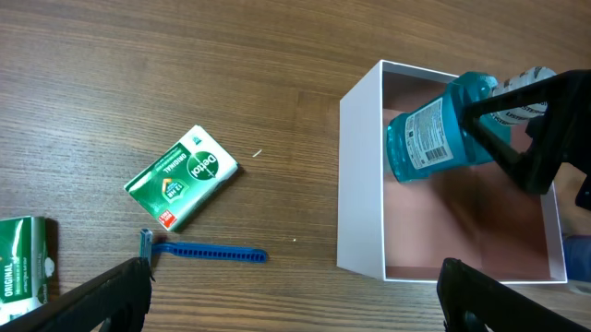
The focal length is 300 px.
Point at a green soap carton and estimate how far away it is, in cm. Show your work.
Pixel: (171, 188)
Edge pixels: (147, 210), (216, 143)
Span in pixels = √((216 - 147)² + (210 - 143)²) = 96 px
Actual span ≈ 8.4 cm
Distance = focal length · actual span / span in pixels = 300 · 8.4 / 96 = 26.2 cm
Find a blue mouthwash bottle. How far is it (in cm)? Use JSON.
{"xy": [429, 146], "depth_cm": 28.3}
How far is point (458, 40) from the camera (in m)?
0.427
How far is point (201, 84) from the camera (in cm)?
31.9
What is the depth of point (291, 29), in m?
0.361
